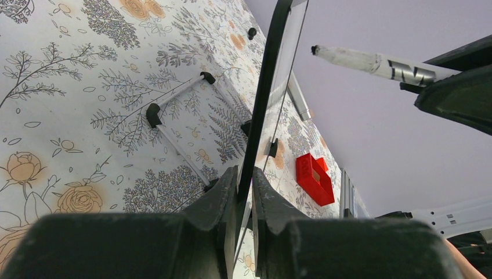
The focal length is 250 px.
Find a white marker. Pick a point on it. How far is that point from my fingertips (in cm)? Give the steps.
Where the fingertips would meet: at (243, 173), depth ≈ 14.9 cm
White marker: at (414, 72), depth ≈ 11.1 cm
Forward = object depth - fingertip depth = 11.1 - 14.9 = -3.8 cm
Right of the fingertips ≈ 7.8 cm
Down from the fingertips ≈ -5.0 cm
Straight-line distance = √(forward² + right² + down²) = √((-3.8)² + 7.8² + (-5.0)²) = 10.0 cm
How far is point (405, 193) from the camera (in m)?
0.812
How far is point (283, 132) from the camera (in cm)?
53.4
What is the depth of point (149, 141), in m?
0.237
